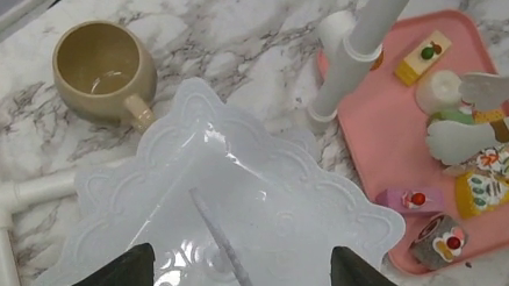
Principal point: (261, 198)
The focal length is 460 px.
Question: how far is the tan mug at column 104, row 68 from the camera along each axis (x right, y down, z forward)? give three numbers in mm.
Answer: [-172, -142, 494]

